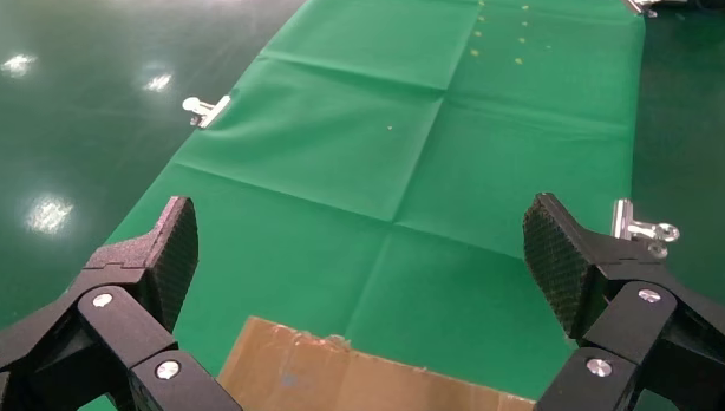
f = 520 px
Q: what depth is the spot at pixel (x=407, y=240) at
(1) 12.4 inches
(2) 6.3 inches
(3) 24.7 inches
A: (3)
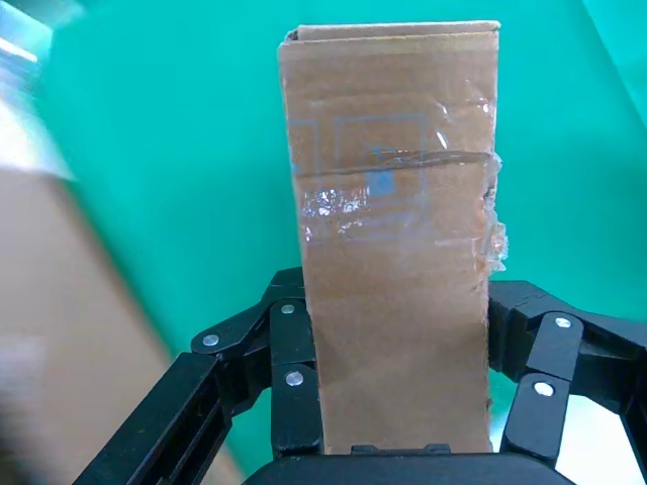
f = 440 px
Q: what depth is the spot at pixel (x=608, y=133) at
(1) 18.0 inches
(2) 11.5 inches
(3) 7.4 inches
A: (1)
